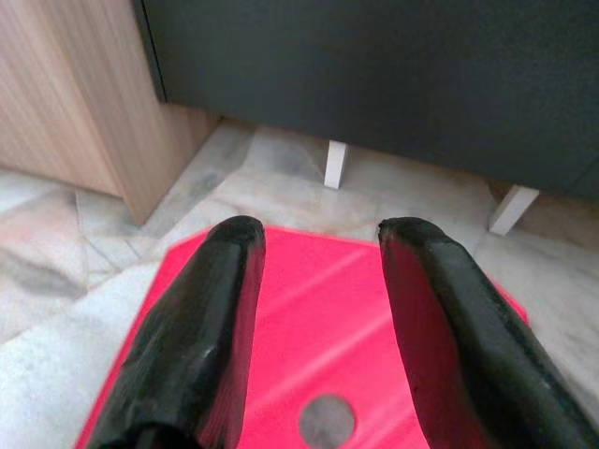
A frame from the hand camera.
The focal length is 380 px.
Prompt: Report the depth value at the spot at pixel (x=49, y=279). Tell me briefly.
Response: Maybe 29.3in.

Prompt: Work out how far the spot at pixel (x=152, y=224) is from the spot at pixel (x=119, y=301). Tell me briefly.
Response: I get 7.4in.

Prompt: How far from the camera would you say the spot at pixel (x=527, y=25) is? Tell me briefly.
Response: Close to 19.0in.

Prompt: Looking at this photo, what's the depth of the spot at pixel (x=145, y=332)? Tell me briefly.
Response: Somewhere near 2.3in.

Prompt: camera distance: the spot at pixel (x=119, y=301) less than the spot at pixel (x=567, y=125)?
Response: no

Prompt: Work out how far the spot at pixel (x=36, y=260) is from the camera's viewpoint. Tell me briefly.
Response: 30.3in.

Prompt: 10in: is the spot at pixel (x=152, y=224) farther than that from the camera?
Response: yes

